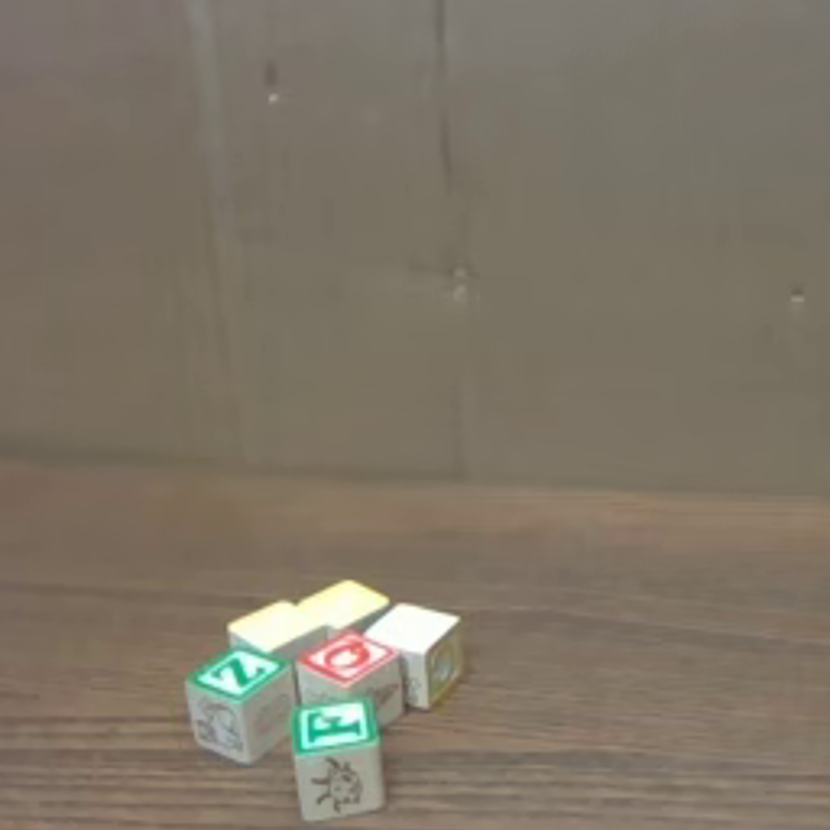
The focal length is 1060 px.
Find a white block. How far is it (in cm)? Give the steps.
Position in the image: (423, 633)
Edges: (400, 604), (451, 686)
Size in pixels = √((451 - 400)² + (686 - 604)²) = 97 px
Actual size ≈ 4.1 cm
Depth = focal length × actual size / size in pixels = 1060 × 4.1 / 97 = 44.8 cm
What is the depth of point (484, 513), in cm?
61.1
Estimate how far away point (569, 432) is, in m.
0.62
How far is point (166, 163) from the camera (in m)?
0.60
